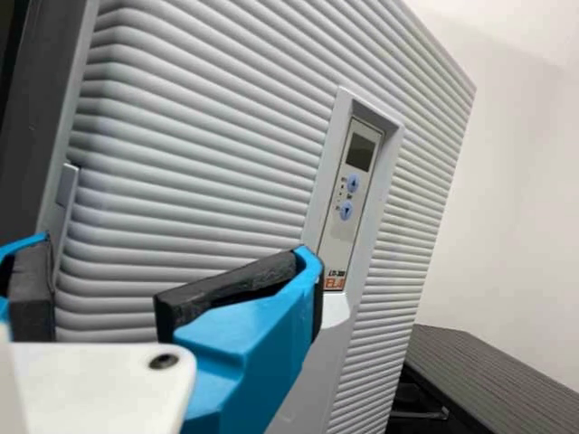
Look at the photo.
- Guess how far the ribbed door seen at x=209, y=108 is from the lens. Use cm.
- approx. 18.9 cm
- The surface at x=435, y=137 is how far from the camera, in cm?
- approx. 32.3 cm
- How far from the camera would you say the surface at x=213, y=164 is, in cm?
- approx. 19.6 cm
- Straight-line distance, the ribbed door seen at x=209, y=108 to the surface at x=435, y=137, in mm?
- approx. 204 mm
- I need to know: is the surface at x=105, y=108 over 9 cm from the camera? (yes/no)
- yes
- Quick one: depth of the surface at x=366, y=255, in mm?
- approx. 293 mm
